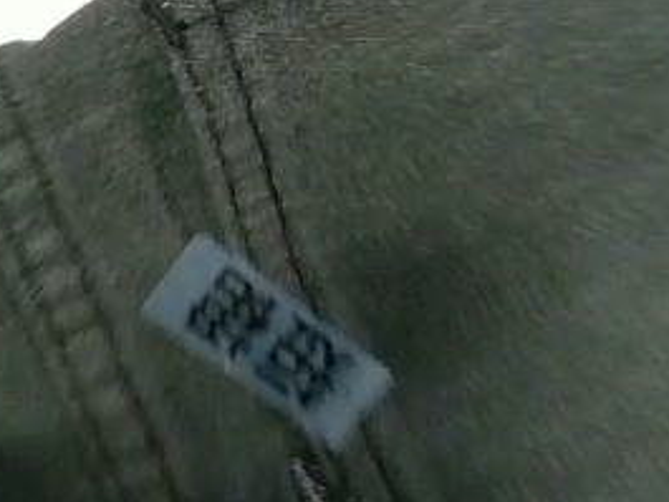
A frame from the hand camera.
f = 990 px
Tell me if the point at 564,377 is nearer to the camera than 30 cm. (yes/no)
Yes
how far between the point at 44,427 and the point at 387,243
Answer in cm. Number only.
6.1
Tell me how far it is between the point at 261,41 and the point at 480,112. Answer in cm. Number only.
3.6
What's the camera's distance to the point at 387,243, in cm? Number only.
15.9
